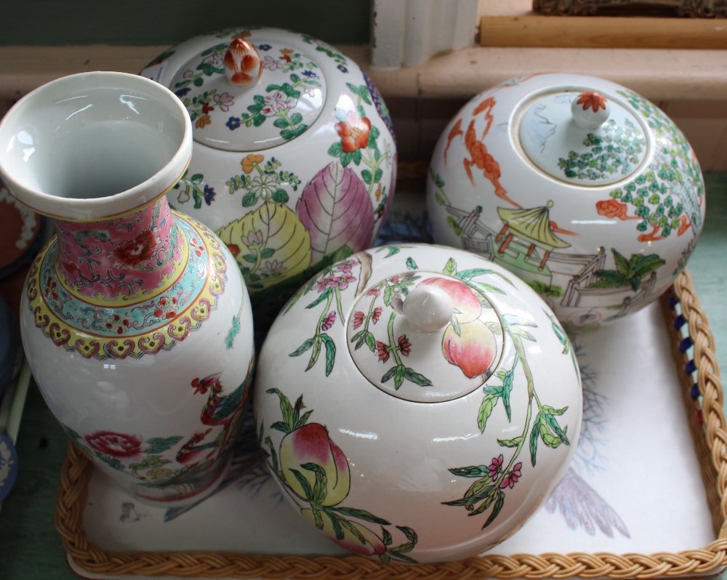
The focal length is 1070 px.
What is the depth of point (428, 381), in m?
0.663
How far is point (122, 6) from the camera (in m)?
0.926
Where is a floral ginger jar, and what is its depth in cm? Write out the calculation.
Position in the image: (416, 404)
Edge pixels: (256, 378), (579, 427)
Apparent size = sqrt((579 - 256)^2 + (427 - 378)^2) = 327 px
Physical size: about 20.8 cm
Distance = focal length * physical size / apparent size = 1070 * 20.8 / 327 = 68.1 cm
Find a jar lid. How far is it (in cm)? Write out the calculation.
Position in the image: (250, 93)
Edge pixels: (179, 96), (324, 89)
Apparent size = sqrt((324 - 179)^2 + (96 - 89)^2) = 145 px
Physical size: about 10.1 cm
Distance = focal length * physical size / apparent size = 1070 * 10.1 / 145 = 74.5 cm
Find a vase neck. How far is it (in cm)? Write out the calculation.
Position in the image: (120, 254)
Edge pixels: (57, 267), (184, 240)
Apparent size = sqrt((184 - 57)^2 + (267 - 240)^2) = 130 px
Physical size: about 7.4 cm
Distance = focal length * physical size / apparent size = 1070 * 7.4 / 130 = 60.9 cm
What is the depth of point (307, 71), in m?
0.769
